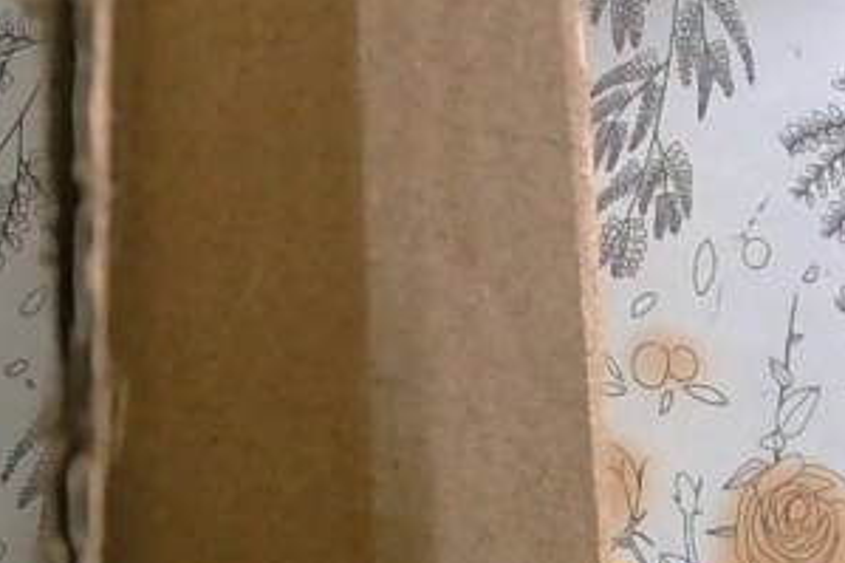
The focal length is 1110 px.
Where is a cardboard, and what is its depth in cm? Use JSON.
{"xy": [329, 462], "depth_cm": 6.9}
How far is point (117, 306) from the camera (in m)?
0.072
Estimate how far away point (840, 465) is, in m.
0.214
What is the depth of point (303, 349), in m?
0.070
